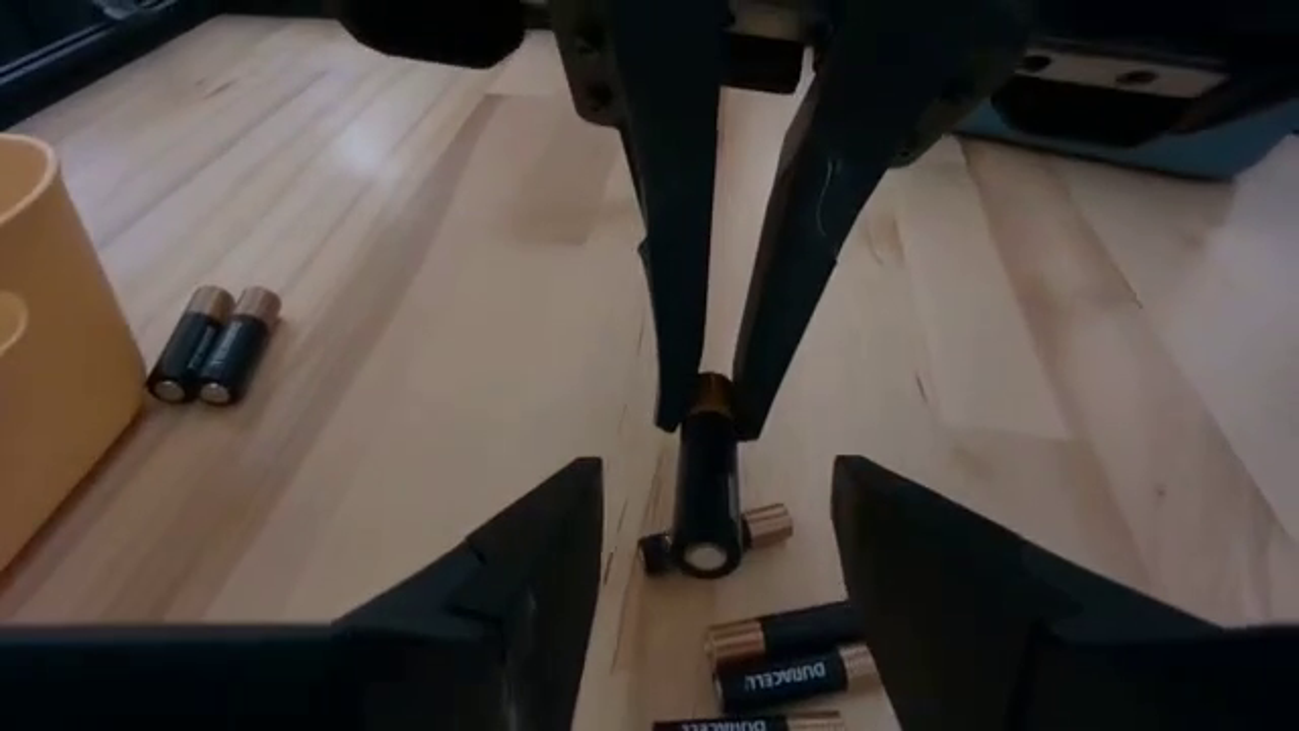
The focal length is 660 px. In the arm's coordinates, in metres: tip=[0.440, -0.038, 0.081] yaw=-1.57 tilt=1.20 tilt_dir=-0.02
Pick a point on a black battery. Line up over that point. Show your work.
Black battery: at (703, 478)
Where the gripper would land: (715, 486)
Error right in the image ~ -0.003 m
Error up in the image ~ -0.001 m
Image right, in the arm's axes = (cos(yaw), sin(yaw)) = (cos(-1.57), sin(-1.57)) = (0.001, -1.000)
Image up, in the arm's axes = (-sin(yaw), cos(yaw)) = (1.000, 0.001)
Move = error right * image right + error up * image up = -0.003 * (0.001, -1.000) + (-0.001) * (1.000, 0.001) = (-0.001, 0.003) m
Goal = tip + move = (0.440, -0.038) + (-0.001, 0.003) = (0.439, -0.035) m
Distance to move = sqrt((-0.001)**2 + 0.003**2) = 0.003 m
Lined up before the move (within 0.02 m)? 0.003 < 0.02, so yes
